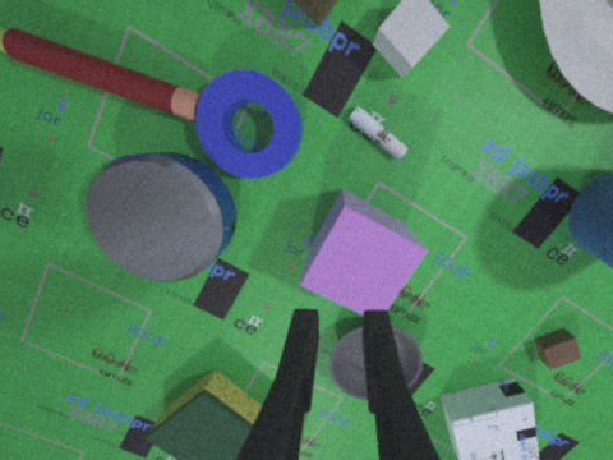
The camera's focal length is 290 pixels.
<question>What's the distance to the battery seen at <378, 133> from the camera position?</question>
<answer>around 7.2 in</answer>
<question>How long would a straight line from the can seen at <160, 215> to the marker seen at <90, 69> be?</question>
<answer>around 3.6 in</answer>
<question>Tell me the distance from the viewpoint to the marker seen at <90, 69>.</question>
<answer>around 7.3 in</answer>
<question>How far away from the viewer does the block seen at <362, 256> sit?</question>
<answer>around 6.4 in</answer>
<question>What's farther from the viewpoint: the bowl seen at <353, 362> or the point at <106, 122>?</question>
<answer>the bowl seen at <353, 362></answer>
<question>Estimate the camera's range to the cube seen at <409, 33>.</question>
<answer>around 5.9 in</answer>
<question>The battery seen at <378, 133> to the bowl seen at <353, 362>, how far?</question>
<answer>around 7.5 in</answer>
